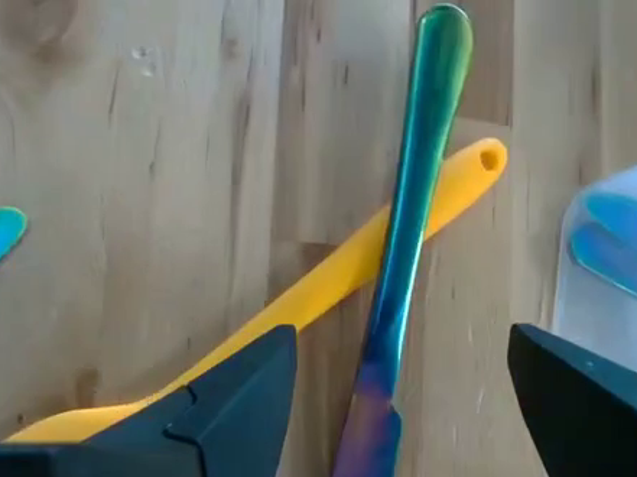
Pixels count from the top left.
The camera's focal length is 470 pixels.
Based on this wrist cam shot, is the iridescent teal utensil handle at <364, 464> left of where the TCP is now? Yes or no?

yes

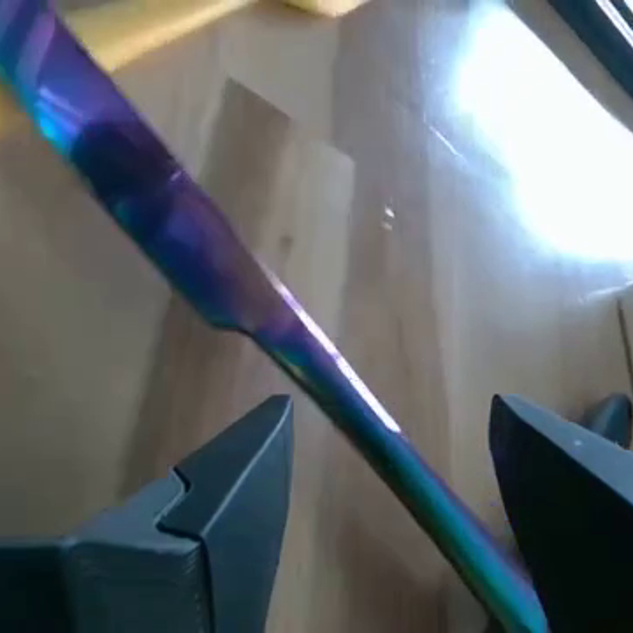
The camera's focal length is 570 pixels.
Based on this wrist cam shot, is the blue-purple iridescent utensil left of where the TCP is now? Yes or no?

yes

